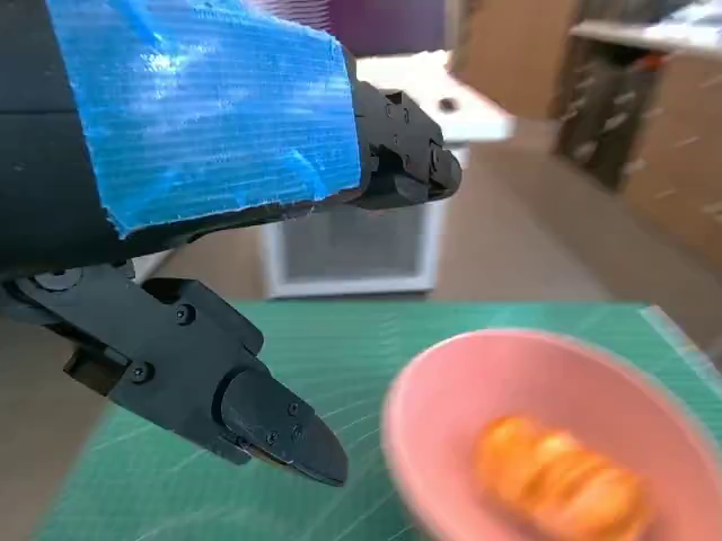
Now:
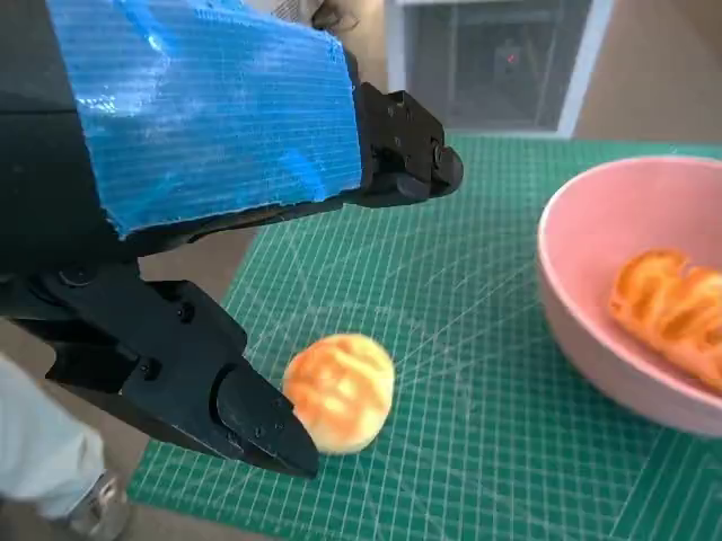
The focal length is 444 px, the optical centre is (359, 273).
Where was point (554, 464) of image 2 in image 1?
out of view
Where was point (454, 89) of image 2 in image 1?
[325, 241]
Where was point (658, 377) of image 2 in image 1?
out of view
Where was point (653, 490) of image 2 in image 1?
out of view
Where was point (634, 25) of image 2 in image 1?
[469, 189]
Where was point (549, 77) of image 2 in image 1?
[407, 231]
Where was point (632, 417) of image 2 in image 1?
out of view
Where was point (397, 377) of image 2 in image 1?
out of view
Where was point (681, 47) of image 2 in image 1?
[505, 207]
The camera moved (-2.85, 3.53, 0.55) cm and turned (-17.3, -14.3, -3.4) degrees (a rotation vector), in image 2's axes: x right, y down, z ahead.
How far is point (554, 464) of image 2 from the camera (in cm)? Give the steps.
In image 1: out of view, so can't triangulate
Estimated depth ≈ 27.6 cm
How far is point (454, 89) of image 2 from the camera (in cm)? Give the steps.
In image 1: (325, 241)
Lens distortion: small
Corrected for the turn = (325, 241) rotated by (17.3, 14.3, 3.4) degrees = (446, 98)
Parallax in y = 98 − 89 = 9 px, too small to triangulate
Estimated depth ≈ 158.1 cm
